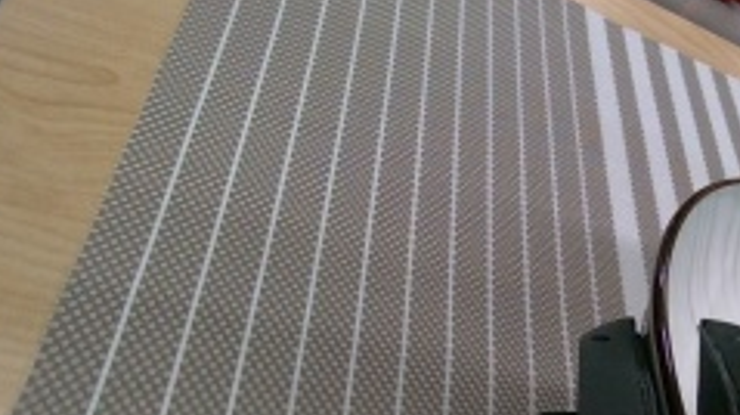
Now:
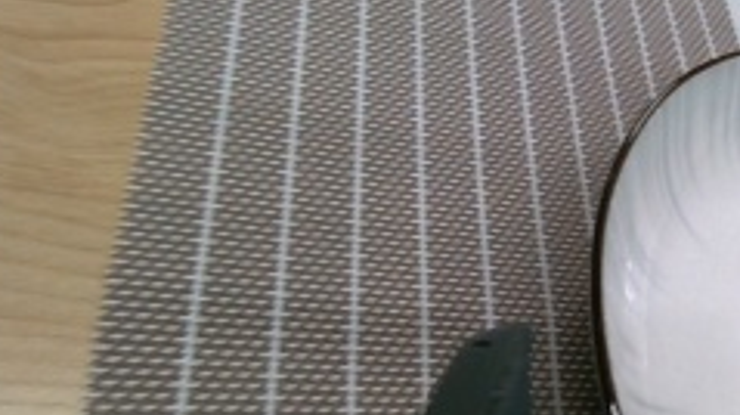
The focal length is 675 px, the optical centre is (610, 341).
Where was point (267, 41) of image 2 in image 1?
[219, 126]
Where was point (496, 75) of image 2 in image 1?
[397, 163]
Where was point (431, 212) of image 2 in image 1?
[326, 255]
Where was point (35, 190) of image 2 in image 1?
[24, 207]
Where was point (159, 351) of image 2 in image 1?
[98, 327]
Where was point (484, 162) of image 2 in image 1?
[375, 224]
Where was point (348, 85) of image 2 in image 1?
[277, 158]
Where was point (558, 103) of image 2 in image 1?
[444, 188]
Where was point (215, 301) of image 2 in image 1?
[146, 298]
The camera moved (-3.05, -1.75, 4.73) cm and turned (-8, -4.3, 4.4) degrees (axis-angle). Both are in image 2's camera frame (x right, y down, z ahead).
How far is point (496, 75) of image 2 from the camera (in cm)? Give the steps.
In image 1: (397, 163)
Lens distortion: small
With the camera's turn undone = (397, 163) rotated by (8, 4.3, -4.4) degrees = (426, 79)
Shift in x = 426 - 496 = -70 px
Pixels from centre = 426 - 610 = -184 px
Depth = (focal length * move right - pixels from centre * move ahead) / shift = (675 * (-3.05) - (-184) * 4.73) / (-70) = (-2058.75 - (-870.32)) / (-70) = -1188.43 / (-70) = 17.0 cm
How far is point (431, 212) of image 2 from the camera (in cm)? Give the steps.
In image 1: (326, 255)
Lens distortion: small
With the camera's turn undone = (326, 255) rotated by (8, 4.3, -4.4) degrees = (368, 181)
Shift in x = 368 - 431 = -63 px
Pixels from centre = 368 - 610 = -242 px
Depth = (focal length * move right - pixels from centre * move ahead) / shift = (675 * (-3.05) - (-242) * 4.73) / (-63) = (-2058.75 - (-1144.66)) / (-63) = -914.09 / (-63) = 14.5 cm
